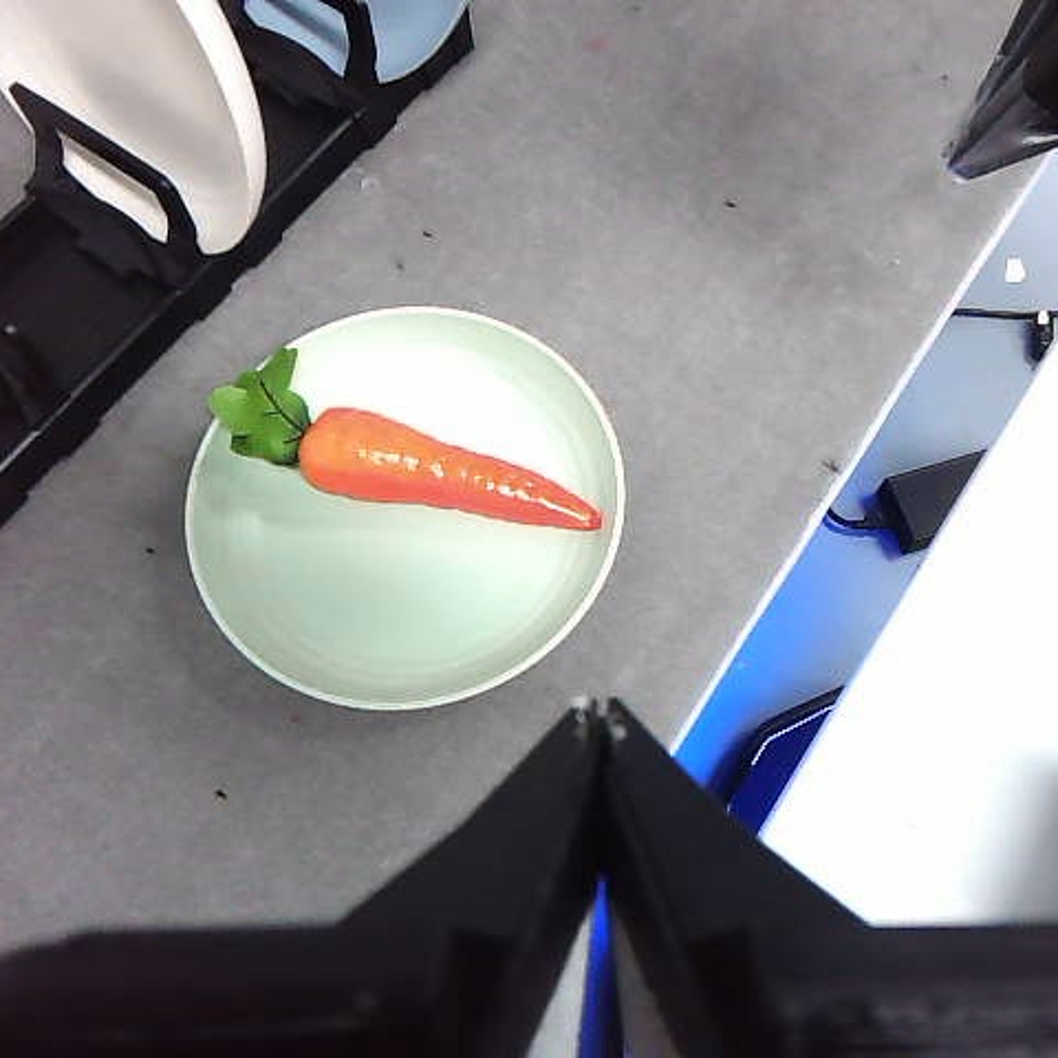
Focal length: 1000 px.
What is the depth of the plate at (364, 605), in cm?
45.7
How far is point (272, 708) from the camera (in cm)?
45.0
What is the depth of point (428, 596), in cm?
46.7
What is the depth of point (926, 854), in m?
0.421
